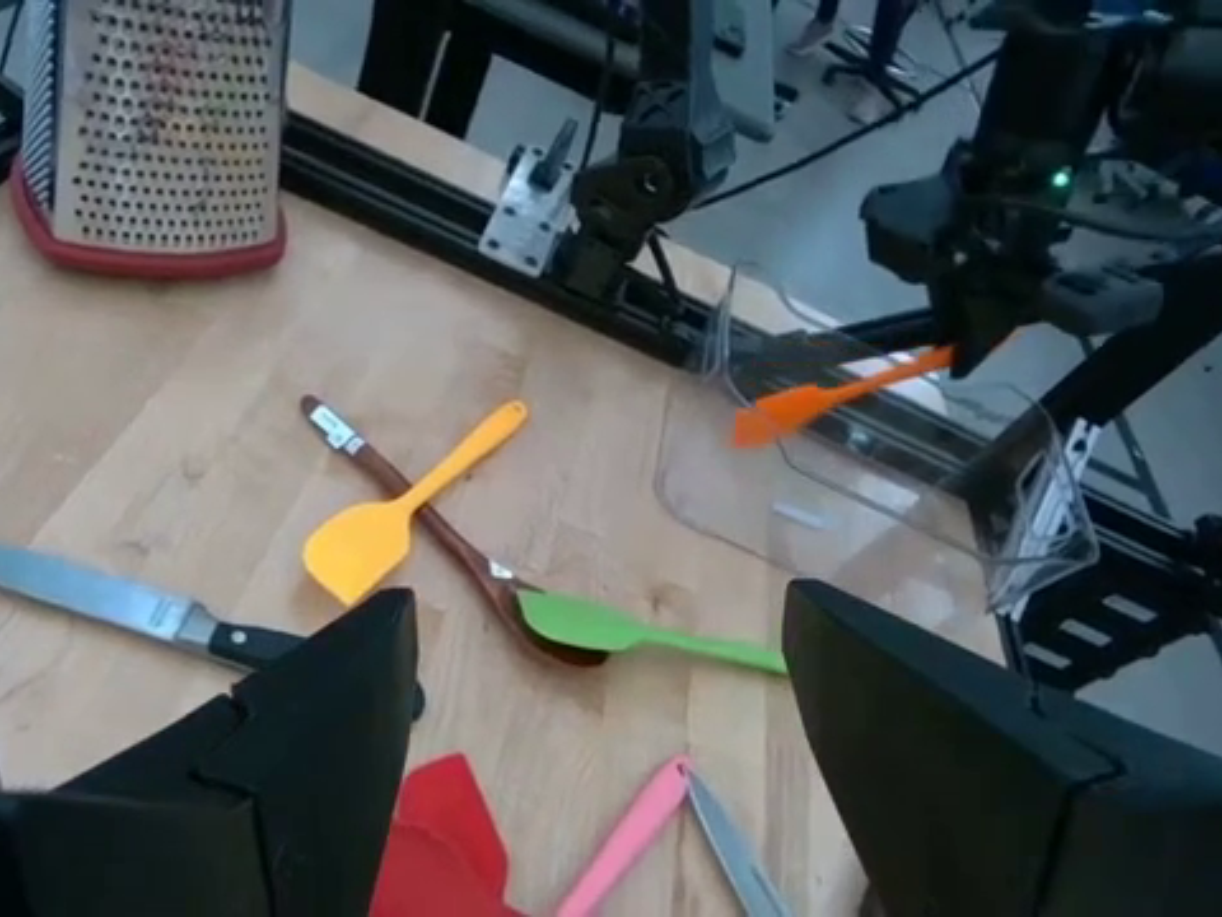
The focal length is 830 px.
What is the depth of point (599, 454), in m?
0.54
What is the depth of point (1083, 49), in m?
0.40
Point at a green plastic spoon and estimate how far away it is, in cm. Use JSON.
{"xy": [653, 632], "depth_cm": 44.3}
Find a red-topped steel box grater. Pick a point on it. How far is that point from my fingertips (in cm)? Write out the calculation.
Where the fingertips would meet: pixel (595, 611), depth ≈ 11.0 cm
Red-topped steel box grater: pixel (159, 128), depth ≈ 43.6 cm
Ahead = object depth - fingertip depth = 43.6 - 11.0 = 32.6 cm
Right of the fingertips ≈ -20.1 cm
Down from the fingertips ≈ -19.9 cm
Total distance = √(ahead² + right² + down²) = √(32.6² + (-20.1)² + (-19.9)²) = 43.2 cm
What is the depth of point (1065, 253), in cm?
44.7
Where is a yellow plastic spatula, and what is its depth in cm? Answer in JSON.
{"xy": [413, 497], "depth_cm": 44.0}
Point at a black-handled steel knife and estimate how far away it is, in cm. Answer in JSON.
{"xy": [82, 592], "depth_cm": 35.4}
